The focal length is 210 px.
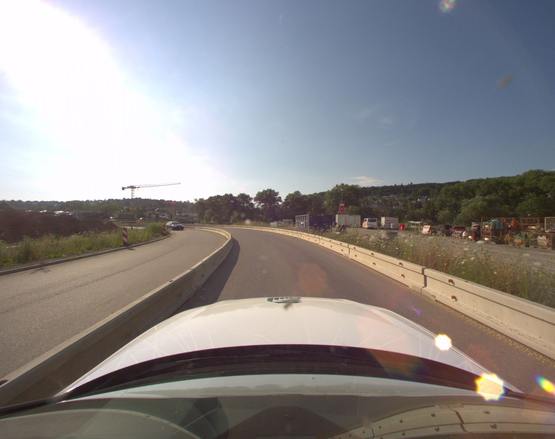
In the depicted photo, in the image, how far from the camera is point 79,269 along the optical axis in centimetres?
741

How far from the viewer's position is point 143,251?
11.7 m

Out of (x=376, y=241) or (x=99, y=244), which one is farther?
(x=99, y=244)

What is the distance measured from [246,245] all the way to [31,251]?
977cm

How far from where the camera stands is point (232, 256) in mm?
8987

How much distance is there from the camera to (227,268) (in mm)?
6660

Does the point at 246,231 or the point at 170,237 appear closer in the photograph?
the point at 170,237

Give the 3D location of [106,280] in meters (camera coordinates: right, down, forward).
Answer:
(-4.95, 1.72, 5.88)

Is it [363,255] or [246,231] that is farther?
[246,231]

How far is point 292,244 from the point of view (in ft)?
42.0

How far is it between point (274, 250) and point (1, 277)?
30.2 feet

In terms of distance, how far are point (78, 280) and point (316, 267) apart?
22.7 feet

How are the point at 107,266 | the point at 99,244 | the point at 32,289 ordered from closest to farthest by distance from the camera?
1. the point at 32,289
2. the point at 107,266
3. the point at 99,244

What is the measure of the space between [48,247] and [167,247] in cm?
535

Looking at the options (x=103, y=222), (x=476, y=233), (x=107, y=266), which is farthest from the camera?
(x=103, y=222)

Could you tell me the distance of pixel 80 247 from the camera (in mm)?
13070

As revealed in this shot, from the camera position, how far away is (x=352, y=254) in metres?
7.77

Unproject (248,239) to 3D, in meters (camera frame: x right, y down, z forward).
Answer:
(-2.61, 1.68, 16.68)

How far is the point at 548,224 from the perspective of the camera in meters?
13.3

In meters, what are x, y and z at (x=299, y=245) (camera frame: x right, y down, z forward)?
(1.07, 1.55, 12.23)

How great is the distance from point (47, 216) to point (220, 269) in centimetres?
2594

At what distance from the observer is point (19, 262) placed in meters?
8.50

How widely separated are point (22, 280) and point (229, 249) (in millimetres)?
6464
